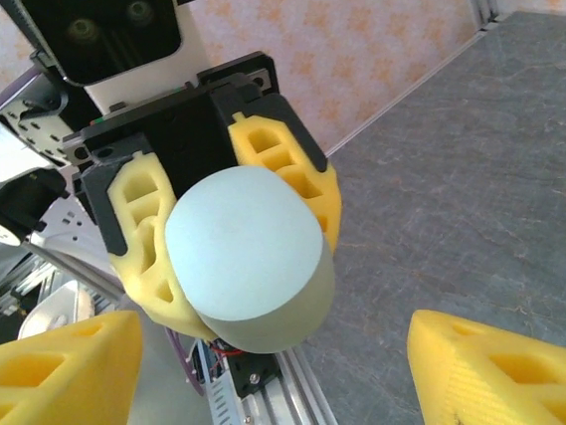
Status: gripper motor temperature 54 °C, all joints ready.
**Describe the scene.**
A robot gripper with yellow, hollow-ribbed fingers holds a pale blue-green rounded object. Another pair of yellow fingertips shows at the bottom corners of the view. Behind them are a grey, marble-look surface and a wall with an orange floral pattern.

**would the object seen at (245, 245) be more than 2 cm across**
Yes

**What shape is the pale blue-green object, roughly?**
Cylinder

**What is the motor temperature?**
54 °C

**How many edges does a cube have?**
A cube has 12 edges.

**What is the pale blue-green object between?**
It is between the two yellow fingers of the other gripper.

